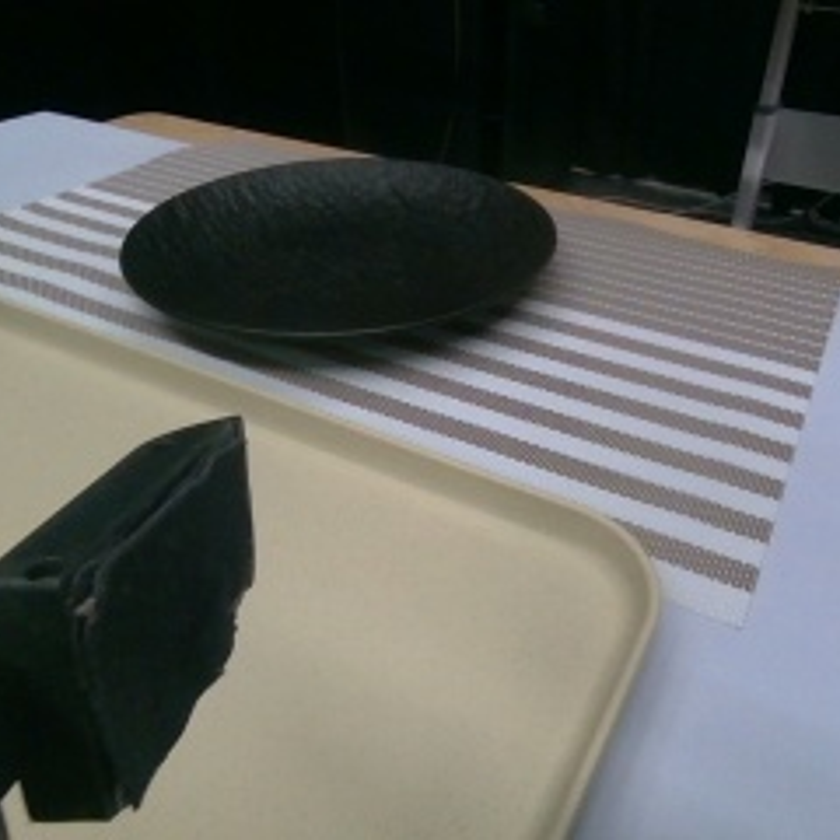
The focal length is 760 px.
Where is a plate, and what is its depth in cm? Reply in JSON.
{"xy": [334, 246], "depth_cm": 39.2}
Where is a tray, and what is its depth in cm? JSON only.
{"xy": [449, 579], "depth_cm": 22.3}
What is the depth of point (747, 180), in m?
1.63
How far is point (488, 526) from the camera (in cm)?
24.0
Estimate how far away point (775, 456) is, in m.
0.28
